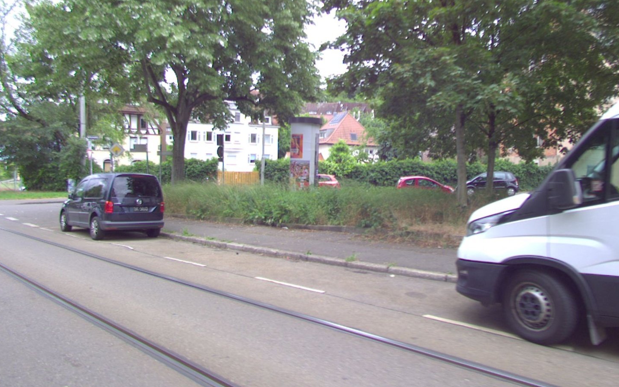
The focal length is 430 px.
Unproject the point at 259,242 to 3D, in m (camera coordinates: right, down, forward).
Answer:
(-1.24, 1.18, 10.73)

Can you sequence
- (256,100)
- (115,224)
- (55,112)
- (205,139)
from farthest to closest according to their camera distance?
(205,139) > (55,112) > (256,100) > (115,224)

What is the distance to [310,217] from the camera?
11721 millimetres

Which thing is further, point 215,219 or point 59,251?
point 215,219

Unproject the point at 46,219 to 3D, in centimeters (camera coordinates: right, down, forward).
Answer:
(-1119, 105, 1873)

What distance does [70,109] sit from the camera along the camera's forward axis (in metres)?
41.4

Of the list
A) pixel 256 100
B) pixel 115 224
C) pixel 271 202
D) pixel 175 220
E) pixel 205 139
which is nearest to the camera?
pixel 115 224

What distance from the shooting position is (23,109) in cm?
3774

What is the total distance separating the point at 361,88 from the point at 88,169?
31.2 m

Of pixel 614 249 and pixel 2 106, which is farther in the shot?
pixel 2 106

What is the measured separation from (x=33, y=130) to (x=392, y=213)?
3462cm

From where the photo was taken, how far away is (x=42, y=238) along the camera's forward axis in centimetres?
1183

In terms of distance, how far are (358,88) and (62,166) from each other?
32.3 m

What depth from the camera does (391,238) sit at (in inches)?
384

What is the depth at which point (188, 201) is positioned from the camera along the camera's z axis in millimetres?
16612

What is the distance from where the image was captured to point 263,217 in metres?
12.8

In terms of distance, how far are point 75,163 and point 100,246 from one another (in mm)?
28979

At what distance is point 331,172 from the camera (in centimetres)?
3237

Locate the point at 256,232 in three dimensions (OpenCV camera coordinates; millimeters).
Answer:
(-1491, 1068, 12252)

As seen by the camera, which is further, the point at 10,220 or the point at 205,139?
the point at 205,139

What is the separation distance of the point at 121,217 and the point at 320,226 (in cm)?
524

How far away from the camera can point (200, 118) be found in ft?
78.0

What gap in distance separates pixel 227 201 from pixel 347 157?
19211 mm
